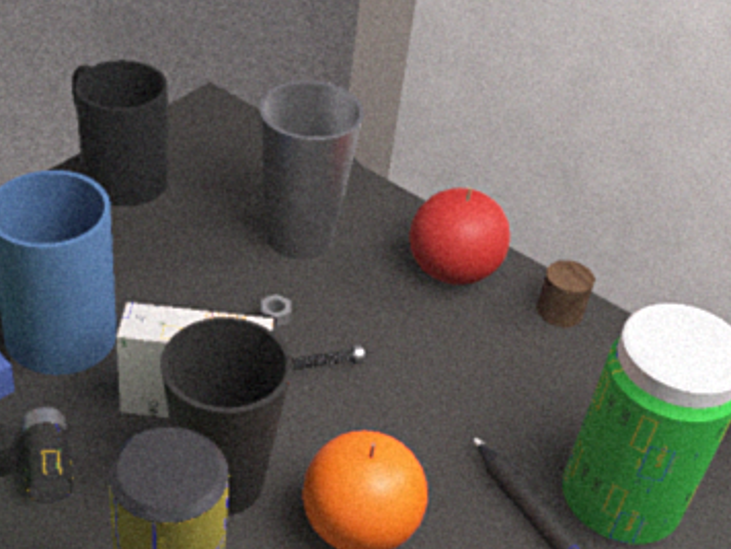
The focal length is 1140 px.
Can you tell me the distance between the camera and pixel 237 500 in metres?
0.63

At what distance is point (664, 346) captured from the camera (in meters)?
0.59

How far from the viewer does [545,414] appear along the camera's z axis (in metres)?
0.73

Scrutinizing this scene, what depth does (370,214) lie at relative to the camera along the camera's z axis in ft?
2.81

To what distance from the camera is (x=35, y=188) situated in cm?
68.6

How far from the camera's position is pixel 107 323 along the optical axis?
705 millimetres
